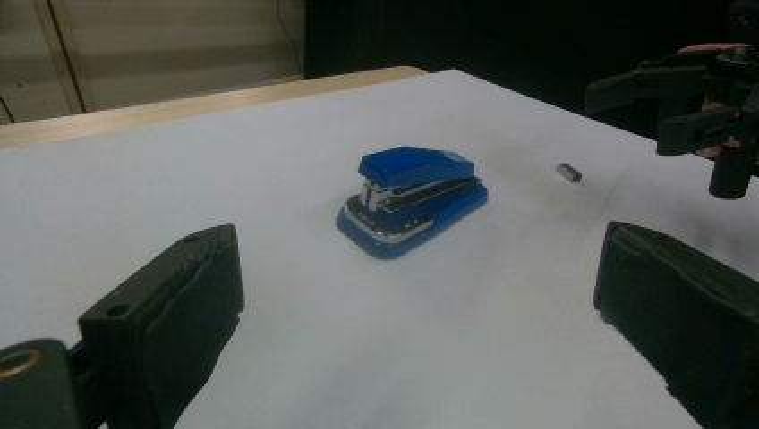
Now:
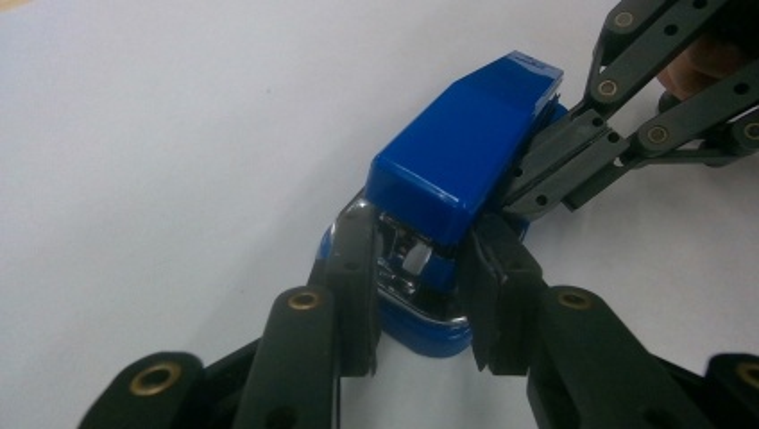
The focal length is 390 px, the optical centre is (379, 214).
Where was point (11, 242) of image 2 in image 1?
[216, 186]
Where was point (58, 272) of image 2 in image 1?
[231, 198]
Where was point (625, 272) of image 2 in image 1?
[489, 258]
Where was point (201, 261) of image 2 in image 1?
[287, 208]
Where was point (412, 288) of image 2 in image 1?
[372, 224]
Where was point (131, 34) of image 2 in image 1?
[278, 126]
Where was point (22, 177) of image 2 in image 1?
[223, 167]
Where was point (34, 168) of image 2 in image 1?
[228, 165]
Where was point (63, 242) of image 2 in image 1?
[235, 190]
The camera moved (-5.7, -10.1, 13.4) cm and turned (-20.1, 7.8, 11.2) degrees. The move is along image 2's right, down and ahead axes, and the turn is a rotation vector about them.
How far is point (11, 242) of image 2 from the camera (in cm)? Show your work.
In image 1: (216, 186)
Lens distortion: small
With the camera's turn undone = (216, 186) rotated by (20.1, -7.8, -11.2) degrees = (115, 77)
Shift in y = 77 - 242 = -165 px
Pixels from centre = 77 - 214 = -137 px
Depth = (focal length * move down - pixels from centre * move ahead) / shift = (390 * (-10.1) - (-137) * 13.4) / (-165) = (-3939 - (-1835.8)) / (-165) = -2103.2 / (-165) = 12.7 cm
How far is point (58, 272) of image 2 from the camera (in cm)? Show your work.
In image 1: (231, 198)
Lens distortion: small
With the camera's turn undone = (231, 198) rotated by (20.1, -7.8, -11.2) degrees = (139, 88)
Shift in y = 88 - 272 = -184 px
Pixels from centre = 88 - 214 = -126 px
Depth = (focal length * move down - pixels from centre * move ahead) / shift = (390 * (-10.1) - (-126) * 13.4) / (-184) = (-3939 - (-1688.4)) / (-184) = -2250.6 / (-184) = 12.2 cm
